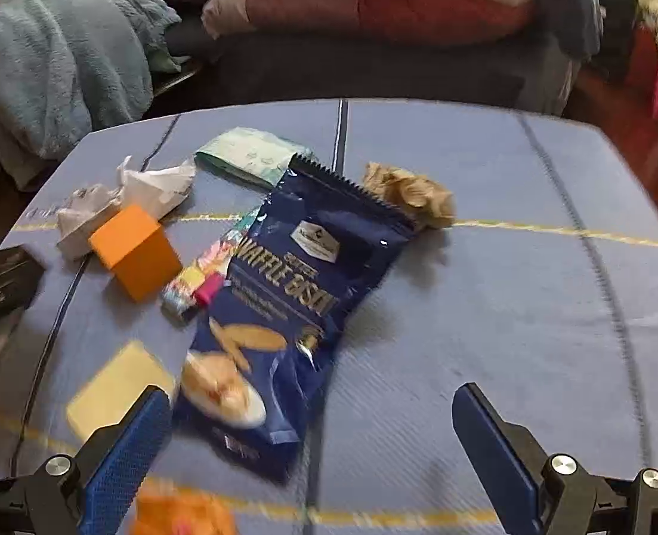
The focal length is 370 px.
Of the pair the surface at column 515, row 445 and the surface at column 439, row 193, the one farther out is the surface at column 439, row 193.
The surface at column 515, row 445 and the surface at column 469, row 480 sit about 0.063 m from each other.
The distance of the surface at column 374, row 478 from the surface at column 188, row 77 is about 0.708 m.
The straight-line distance between the surface at column 302, row 128 and the surface at column 439, row 193 is 0.158 m.
